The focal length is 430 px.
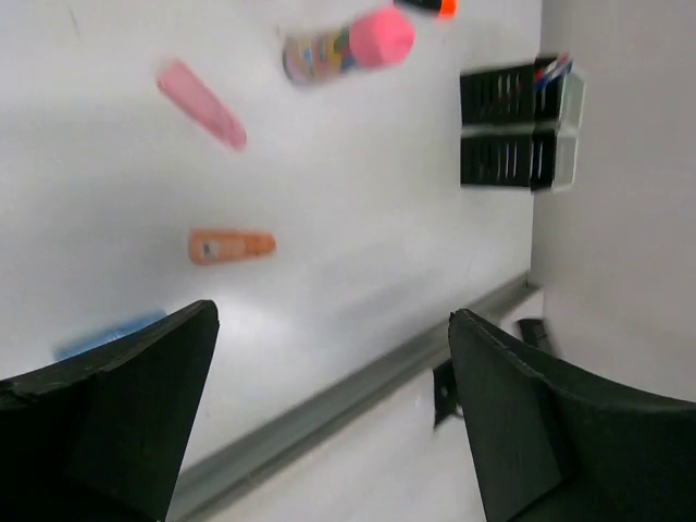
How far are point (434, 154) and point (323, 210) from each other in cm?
20.8

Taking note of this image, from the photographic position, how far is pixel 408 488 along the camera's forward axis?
2.234 feet

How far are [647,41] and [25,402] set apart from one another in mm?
892

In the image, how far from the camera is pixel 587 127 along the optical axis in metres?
0.770

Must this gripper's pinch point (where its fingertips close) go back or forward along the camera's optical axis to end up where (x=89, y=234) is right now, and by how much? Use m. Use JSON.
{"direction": "forward", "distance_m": 0.166}

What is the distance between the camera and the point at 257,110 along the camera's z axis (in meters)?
0.392

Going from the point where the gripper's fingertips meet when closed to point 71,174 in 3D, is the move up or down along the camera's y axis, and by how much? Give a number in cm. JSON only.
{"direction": "up", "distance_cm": 8.1}

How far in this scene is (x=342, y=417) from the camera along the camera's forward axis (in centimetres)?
54.8

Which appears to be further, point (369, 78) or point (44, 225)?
point (369, 78)

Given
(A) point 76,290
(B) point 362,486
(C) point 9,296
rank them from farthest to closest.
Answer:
1. (B) point 362,486
2. (A) point 76,290
3. (C) point 9,296

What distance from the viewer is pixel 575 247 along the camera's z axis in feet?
2.752

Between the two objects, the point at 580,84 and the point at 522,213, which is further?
the point at 522,213

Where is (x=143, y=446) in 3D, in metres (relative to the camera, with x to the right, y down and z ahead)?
(-0.048, 0.042, 0.098)

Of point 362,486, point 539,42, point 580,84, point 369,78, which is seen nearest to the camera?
point 369,78

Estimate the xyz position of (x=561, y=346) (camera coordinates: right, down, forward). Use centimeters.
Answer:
(46.0, 17.6, 91.5)

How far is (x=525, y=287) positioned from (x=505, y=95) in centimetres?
47.0

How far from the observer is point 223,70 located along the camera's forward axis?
36.4 centimetres

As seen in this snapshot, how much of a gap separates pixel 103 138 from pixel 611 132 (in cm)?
78.7

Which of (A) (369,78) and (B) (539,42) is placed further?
(B) (539,42)

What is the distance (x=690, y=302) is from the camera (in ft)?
2.364

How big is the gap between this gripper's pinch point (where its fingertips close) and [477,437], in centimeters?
6.2

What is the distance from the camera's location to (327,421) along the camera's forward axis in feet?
1.738

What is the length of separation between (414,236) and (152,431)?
20.01 inches

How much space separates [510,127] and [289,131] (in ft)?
1.035

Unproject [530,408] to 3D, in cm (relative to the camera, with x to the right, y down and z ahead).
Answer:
(3.5, 2.7, 8.1)

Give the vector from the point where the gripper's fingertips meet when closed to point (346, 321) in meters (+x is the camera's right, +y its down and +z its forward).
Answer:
(0.004, 0.052, 0.371)

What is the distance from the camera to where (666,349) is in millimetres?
766
